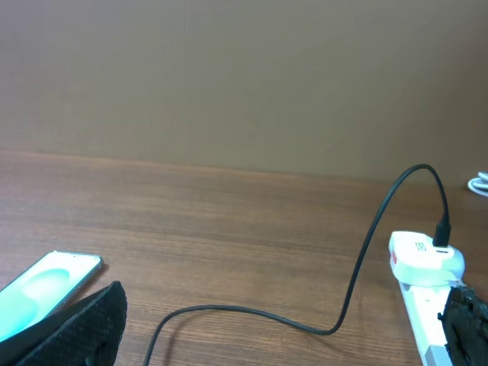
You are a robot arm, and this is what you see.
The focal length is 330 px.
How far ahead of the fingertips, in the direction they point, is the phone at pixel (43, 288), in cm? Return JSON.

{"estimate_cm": 18.1}

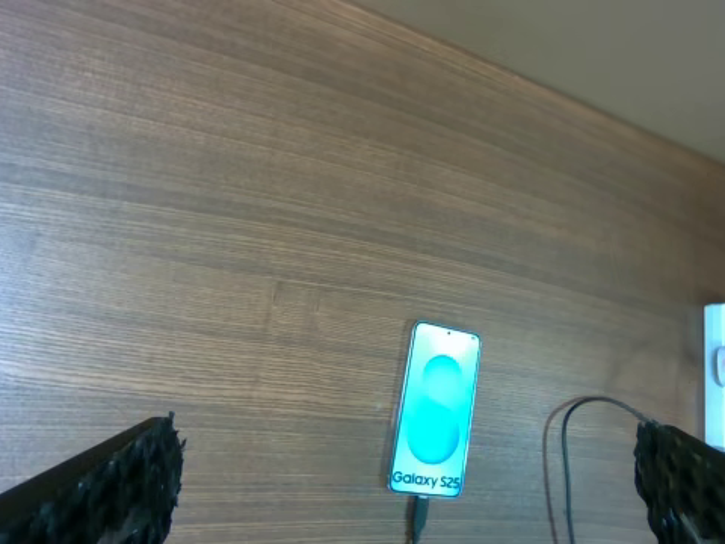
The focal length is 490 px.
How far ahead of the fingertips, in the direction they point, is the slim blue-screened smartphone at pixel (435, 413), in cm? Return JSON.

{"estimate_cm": 26.4}

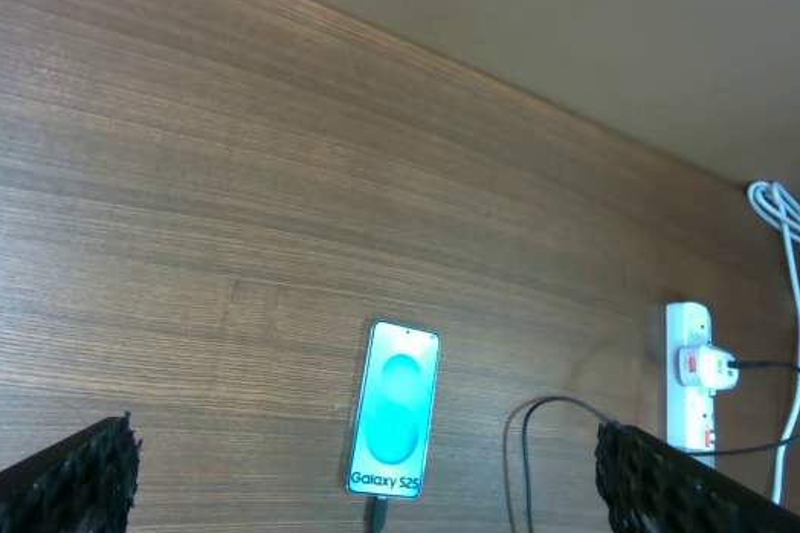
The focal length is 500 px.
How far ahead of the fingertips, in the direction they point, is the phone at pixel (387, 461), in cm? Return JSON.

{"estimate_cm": 23.8}

